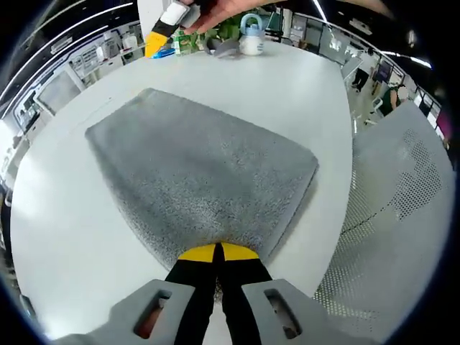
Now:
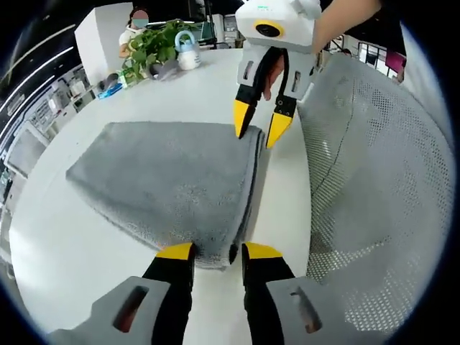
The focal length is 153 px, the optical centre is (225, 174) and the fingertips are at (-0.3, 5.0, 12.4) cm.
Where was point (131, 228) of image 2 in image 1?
[133, 226]
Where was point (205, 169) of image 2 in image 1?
[244, 180]
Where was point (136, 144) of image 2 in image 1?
[172, 122]
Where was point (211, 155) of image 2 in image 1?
[255, 166]
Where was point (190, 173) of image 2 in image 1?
[225, 178]
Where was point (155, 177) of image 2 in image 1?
[182, 169]
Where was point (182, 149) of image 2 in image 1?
[222, 148]
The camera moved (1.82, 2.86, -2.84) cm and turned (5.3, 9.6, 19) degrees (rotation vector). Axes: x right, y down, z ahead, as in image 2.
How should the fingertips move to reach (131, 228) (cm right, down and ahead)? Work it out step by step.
In image 1: (133, 226)
Lens distortion: noticeable, but triangulation still works here
Corrected for the turn = (133, 226) rotated by (-5.3, -9.6, -19) degrees = (118, 287)
Shift in y = 287 − 228 = 59 px
Pixels from centre = 287 − 174 = 113 px
Depth = (focal length × move down − pixels from centre × move ahead) / shift = (153 × 2.86 − 113 × (-2.84)) / 59 = (437.58 − (-320.92)) / 59 = 758.5 / 59 = 12.9 cm
Right of the camera ≈ -9.7 cm
Down from the camera ≈ 5.6 cm
From the fingertips = (right, down, depth) − fingertips = (-9.7, 5.6, 12.9) − (-0.3, 5.0, 12.4) = (-9.4, 0.6, 0.5) cm
Between the fingers? no
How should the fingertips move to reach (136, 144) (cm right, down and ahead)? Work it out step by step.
In image 1: (172, 122)
Lens distortion: too large to triangulate
Depth ≈ 22.1 cm
Right of the camera ≈ -14.8 cm
Down from the camera ≈ -5.2 cm
From the fingertips = (right, down, depth) − fingertips = (-14.8, -5.2, 22.1) − (-0.3, 5.0, 12.4) = (-14.5, -10.2, 9.7) cm
Between the fingers? no
